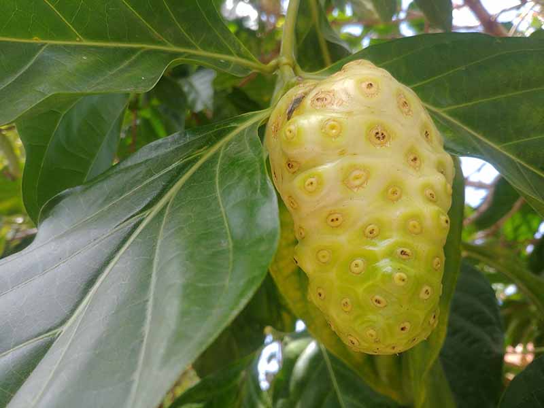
In camera coordinates, the pale green fruit near (366, 203) has a depth of 29.9 centimetres.
Measured point to point, pixel (323, 94) and the pale green fruit near (366, 203) are 4.5 centimetres apart.
Judging by eye, pixel (323, 94) is 31.9 centimetres from the camera.
Pixel (219, 251) lies at roughly 28.5 centimetres from the camera.
